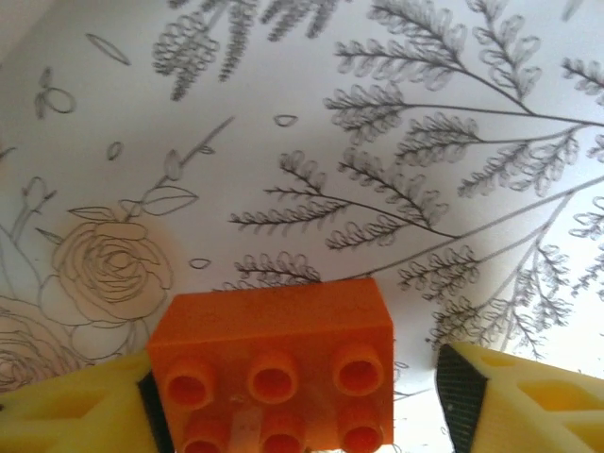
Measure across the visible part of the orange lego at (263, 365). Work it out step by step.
Actual span ≈ 4.6 cm
Edges: (152, 365), (392, 365)
Span in pixels = 392 − 152 = 240 px
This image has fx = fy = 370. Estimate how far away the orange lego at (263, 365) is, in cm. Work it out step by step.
Depth = focal length × actual span ÷ span in pixels = 370 × 4.6 ÷ 240 = 7.1 cm
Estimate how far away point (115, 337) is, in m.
0.09
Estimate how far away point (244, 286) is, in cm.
8.7
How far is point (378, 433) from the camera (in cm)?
7.2
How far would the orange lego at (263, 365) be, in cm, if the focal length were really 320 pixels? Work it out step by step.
Depth = focal length × actual span ÷ span in pixels = 320 × 4.6 ÷ 240 = 6.1 cm
